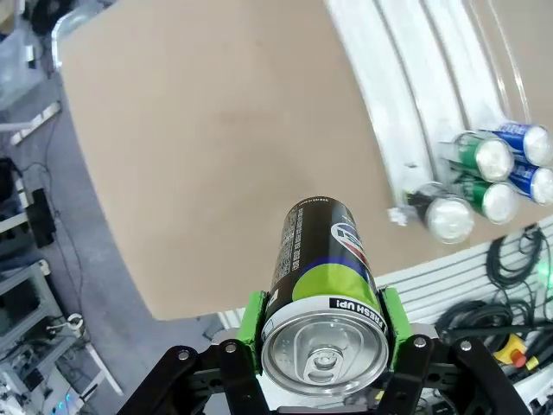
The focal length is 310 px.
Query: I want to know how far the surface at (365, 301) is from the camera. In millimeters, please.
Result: I'd estimate 111 mm.
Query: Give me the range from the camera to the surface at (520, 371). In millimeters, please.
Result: It's roughly 646 mm from the lens.
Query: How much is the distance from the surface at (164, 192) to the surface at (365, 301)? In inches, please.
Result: Looks like 17.7 in.
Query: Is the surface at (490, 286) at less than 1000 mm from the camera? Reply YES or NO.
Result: YES.
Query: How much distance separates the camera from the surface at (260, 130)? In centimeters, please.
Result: Depth: 45.4 cm.
